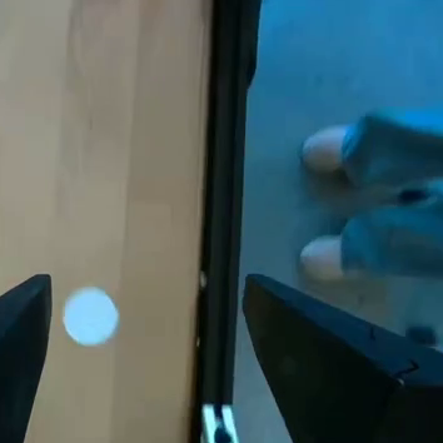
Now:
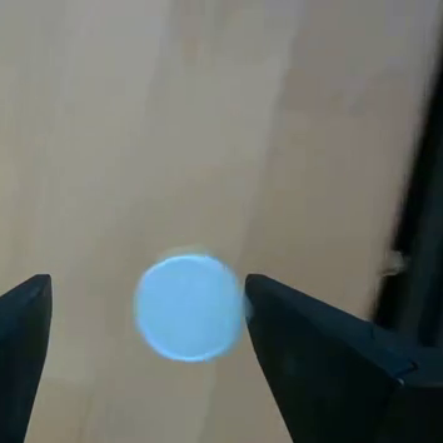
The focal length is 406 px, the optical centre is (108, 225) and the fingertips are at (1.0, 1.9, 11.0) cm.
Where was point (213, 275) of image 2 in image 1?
[104, 303]
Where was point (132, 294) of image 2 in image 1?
[60, 315]
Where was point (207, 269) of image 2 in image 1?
[101, 300]
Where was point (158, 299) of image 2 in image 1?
[76, 316]
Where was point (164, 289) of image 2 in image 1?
[79, 310]
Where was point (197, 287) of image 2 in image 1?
[96, 309]
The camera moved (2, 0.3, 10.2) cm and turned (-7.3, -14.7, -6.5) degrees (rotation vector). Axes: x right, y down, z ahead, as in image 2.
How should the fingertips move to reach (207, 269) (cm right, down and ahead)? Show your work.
Match in image 1: (101, 300)
Lens distortion: small, but the shift is too small to rely on once the turn is undone
Depth: about 9.9 cm
Right of the camera = (x - centre x) * depth / focal length = (207 - 108) * 9.9 / 406 = 2.4 cm
Down from the camera = (y - centre y) * depth / focal length = (269 - 225) * 9.9 / 406 = 1.1 cm
From the fingertips = (right, down, depth) - fingertips = (2.4, 1.1, 9.9) - (1.0, 1.9, 11.0) = (1.4, -0.8, -1.1) cm
Is that point where the fingertips would close? maybe
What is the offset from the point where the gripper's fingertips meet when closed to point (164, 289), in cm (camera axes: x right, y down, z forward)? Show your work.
Match in image 1: (79, 310)
Lens distortion: small, but the shift is too small to rely on once the turn is undone
Depth: about 10.2 cm
Right of the camera = (x - centre x) * depth / focal length = (164 - 108) * 10.2 / 406 = 1.4 cm
Down from the camera = (y - centre y) * depth / focal length = (289 - 225) * 10.2 / 406 = 1.6 cm
From the fingertips = (right, down, depth) - fingertips = (1.4, 1.6, 10.2) - (1.0, 1.9, 11.0) = (0.4, -0.3, -0.8) cm
Is that point where the fingertips would close? yes
